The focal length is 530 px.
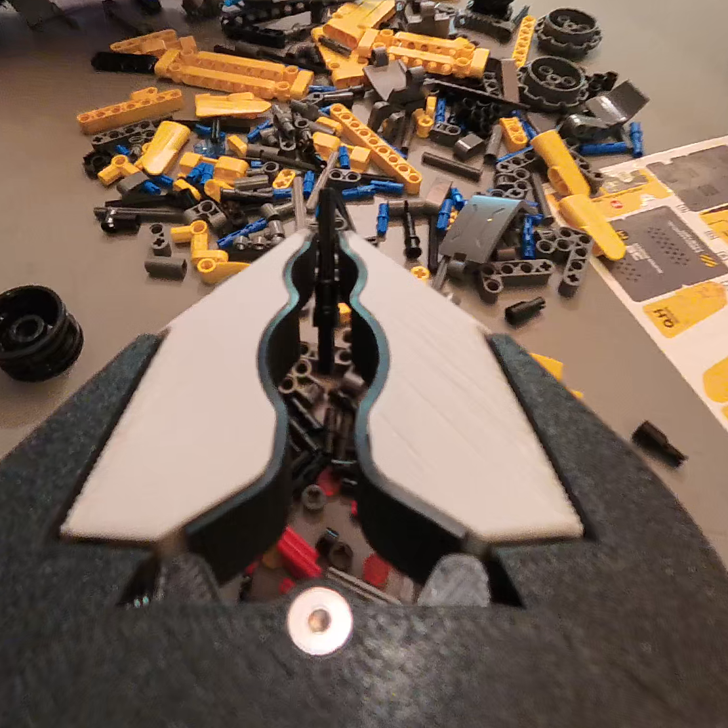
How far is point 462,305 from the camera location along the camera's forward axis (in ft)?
0.72

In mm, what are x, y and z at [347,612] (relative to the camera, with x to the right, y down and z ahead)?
(-2, 24, 58)

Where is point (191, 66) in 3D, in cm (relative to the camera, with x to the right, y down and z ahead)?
(-10.2, -17.6, 28.2)

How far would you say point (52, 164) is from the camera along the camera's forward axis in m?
0.24

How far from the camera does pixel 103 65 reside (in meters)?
0.28

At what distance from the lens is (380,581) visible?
0.551 ft

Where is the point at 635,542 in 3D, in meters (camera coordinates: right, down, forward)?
(0.032, 0.020, 0.069)

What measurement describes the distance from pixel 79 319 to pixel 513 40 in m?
0.30

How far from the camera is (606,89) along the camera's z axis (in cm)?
29.0

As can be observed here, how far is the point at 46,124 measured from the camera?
257 millimetres

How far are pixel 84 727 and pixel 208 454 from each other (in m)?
0.03

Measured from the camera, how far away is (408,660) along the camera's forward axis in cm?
5.4

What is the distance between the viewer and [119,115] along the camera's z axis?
25.4 cm

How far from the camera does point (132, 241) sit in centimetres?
22.5

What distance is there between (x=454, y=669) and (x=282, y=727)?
1.6 centimetres

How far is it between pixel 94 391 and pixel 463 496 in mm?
58
